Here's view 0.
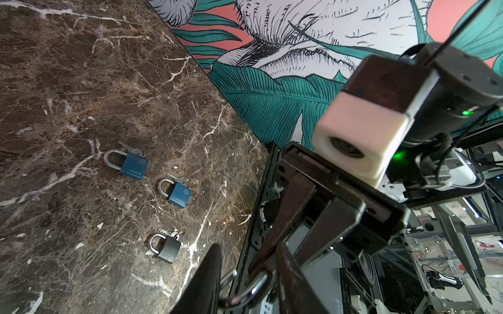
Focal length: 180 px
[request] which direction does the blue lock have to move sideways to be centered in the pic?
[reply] Right.
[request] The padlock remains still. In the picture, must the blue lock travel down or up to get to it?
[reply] Down.
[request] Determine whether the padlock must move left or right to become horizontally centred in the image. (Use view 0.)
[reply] Right.
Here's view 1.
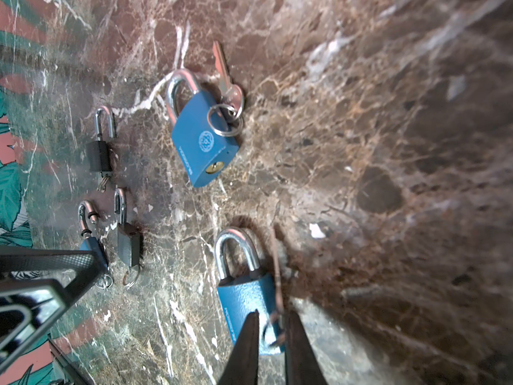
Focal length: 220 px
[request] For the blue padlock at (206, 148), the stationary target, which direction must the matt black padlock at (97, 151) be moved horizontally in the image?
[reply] Right.
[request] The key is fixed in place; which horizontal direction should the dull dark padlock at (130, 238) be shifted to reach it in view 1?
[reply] Right.
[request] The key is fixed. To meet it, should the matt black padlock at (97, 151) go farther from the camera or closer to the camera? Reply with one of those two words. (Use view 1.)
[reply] Closer.
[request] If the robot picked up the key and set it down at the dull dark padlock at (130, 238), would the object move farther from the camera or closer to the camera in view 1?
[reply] Farther.
